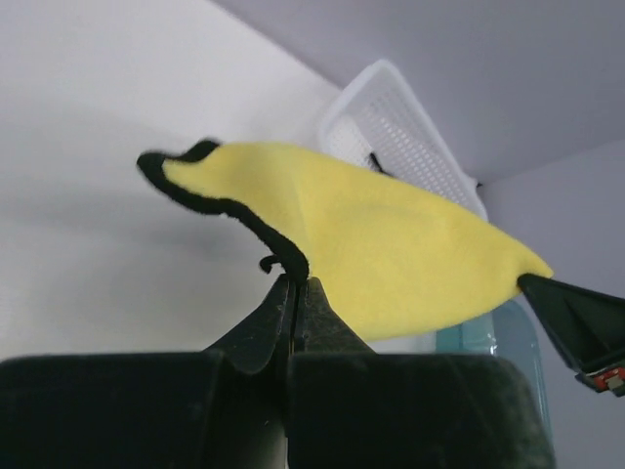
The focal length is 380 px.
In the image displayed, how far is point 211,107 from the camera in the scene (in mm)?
482

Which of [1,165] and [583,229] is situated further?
[583,229]

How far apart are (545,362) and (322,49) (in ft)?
2.426

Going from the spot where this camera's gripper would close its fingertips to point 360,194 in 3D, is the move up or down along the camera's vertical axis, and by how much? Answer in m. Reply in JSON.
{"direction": "up", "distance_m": 0.047}

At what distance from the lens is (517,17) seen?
51.5 centimetres

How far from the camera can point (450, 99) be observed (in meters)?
0.673

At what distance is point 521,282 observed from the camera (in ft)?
1.012

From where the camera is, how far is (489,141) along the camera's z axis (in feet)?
2.577

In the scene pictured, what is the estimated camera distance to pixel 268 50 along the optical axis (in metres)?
0.577

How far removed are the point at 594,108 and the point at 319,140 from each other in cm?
56.1

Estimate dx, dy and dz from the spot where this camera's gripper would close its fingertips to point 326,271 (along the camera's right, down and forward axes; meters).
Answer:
(0.012, 0.001, 0.060)

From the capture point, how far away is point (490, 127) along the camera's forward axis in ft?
2.439

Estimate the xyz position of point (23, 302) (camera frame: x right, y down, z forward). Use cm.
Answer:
(-23.8, 5.1, 30.9)

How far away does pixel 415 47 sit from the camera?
571 millimetres

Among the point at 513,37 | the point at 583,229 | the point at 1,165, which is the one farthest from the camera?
the point at 583,229

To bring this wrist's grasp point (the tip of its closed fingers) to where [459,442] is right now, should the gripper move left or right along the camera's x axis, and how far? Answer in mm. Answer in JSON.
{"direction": "right", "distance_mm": 17}

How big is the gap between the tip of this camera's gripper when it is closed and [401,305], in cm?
10.8

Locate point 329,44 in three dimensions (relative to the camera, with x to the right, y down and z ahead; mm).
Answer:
(22, -295, 574)

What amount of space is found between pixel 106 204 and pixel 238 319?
0.182 meters

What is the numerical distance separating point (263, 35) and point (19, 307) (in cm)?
47.1

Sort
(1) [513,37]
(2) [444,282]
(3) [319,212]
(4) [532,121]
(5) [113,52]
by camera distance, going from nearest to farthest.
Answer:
(3) [319,212] → (2) [444,282] → (5) [113,52] → (1) [513,37] → (4) [532,121]

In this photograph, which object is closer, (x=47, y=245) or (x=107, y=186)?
(x=47, y=245)

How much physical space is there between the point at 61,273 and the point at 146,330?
9.1cm

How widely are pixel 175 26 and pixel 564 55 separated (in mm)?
562

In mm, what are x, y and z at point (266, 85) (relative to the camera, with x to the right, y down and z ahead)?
(-72, -225, 555)

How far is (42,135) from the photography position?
349mm
